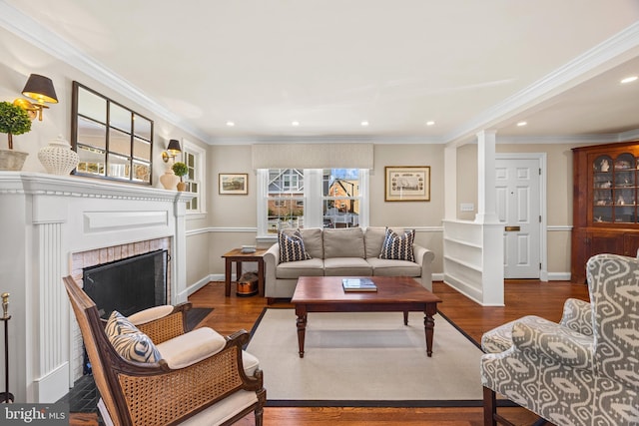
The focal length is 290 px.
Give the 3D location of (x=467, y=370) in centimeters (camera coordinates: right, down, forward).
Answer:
(113, 120, 220)

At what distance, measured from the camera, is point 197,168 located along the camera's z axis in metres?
4.57

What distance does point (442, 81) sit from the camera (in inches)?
105

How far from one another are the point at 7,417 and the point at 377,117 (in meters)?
3.93

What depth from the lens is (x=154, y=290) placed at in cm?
309

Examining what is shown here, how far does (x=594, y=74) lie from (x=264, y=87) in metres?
2.70

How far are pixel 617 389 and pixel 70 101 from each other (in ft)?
11.7

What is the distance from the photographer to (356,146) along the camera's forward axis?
15.2ft

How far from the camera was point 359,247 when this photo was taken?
14.3ft

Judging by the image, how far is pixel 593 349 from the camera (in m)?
1.15

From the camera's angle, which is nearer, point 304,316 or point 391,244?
point 304,316

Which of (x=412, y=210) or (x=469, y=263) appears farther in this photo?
(x=412, y=210)

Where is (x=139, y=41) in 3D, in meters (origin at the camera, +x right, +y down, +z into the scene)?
(-1.27, -1.21, 2.03)

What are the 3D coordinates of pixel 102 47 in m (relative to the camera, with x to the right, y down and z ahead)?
(-1.59, -1.21, 2.11)

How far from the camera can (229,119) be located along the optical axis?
377cm

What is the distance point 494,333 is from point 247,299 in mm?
3000

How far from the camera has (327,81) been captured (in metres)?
2.65

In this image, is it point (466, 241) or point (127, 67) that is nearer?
point (127, 67)

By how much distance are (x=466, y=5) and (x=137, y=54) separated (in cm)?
231

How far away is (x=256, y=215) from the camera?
15.9 feet

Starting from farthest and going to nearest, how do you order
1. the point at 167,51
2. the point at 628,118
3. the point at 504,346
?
1. the point at 628,118
2. the point at 167,51
3. the point at 504,346

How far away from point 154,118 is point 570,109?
4803 mm

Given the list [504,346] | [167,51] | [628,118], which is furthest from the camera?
[628,118]
